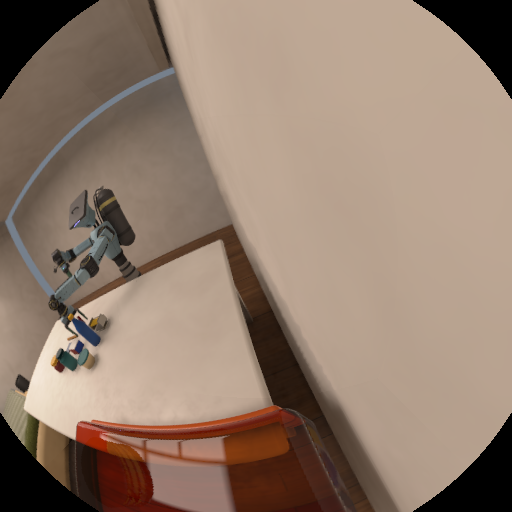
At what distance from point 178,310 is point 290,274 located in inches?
21.76

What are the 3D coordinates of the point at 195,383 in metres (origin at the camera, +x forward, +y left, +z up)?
(0.378, 0.161, -0.339)

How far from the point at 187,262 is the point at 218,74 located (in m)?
0.90

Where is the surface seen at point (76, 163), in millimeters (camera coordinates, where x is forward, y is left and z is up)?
(1754, 3199, 1649)

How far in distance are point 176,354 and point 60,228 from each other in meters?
4.21

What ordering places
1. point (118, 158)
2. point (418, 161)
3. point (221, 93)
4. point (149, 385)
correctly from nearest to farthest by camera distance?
1. point (418, 161)
2. point (221, 93)
3. point (149, 385)
4. point (118, 158)

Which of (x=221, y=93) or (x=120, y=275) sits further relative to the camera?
(x=120, y=275)

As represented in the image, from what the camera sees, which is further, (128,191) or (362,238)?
(128,191)

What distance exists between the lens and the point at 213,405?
1.048 ft

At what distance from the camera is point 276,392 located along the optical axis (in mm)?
876

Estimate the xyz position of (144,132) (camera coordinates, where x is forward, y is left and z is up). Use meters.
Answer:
(2.019, 1.779, 1.971)

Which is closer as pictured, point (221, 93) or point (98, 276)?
point (221, 93)

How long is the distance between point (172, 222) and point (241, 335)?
293.0 centimetres

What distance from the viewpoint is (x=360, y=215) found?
2.65 inches

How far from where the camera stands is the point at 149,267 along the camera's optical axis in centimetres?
288.5

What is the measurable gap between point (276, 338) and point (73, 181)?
404.9 cm

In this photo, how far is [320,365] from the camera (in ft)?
0.95

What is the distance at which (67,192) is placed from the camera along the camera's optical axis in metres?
1.90

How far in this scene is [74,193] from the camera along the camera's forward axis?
198.2 cm

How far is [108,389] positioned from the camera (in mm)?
367

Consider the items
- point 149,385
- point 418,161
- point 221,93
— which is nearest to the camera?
point 418,161

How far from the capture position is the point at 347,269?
0.10 m

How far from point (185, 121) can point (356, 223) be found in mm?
3173
